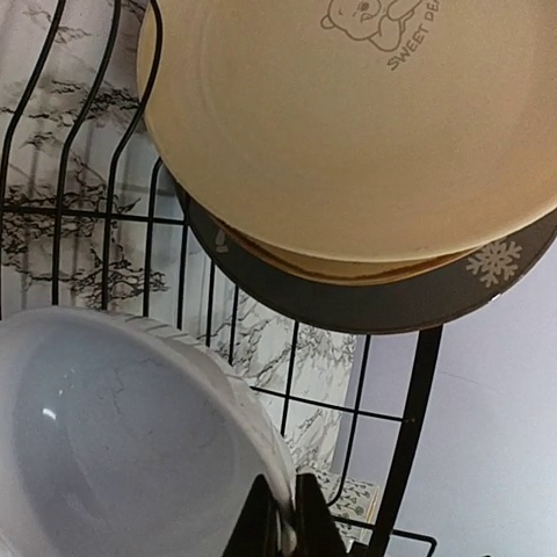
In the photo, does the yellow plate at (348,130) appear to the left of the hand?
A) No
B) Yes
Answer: A
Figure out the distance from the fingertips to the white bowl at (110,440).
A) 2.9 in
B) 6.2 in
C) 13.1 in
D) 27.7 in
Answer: A
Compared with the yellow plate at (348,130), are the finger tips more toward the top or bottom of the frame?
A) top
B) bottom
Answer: B
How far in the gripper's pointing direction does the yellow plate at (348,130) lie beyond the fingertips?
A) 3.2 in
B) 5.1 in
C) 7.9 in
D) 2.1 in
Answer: A
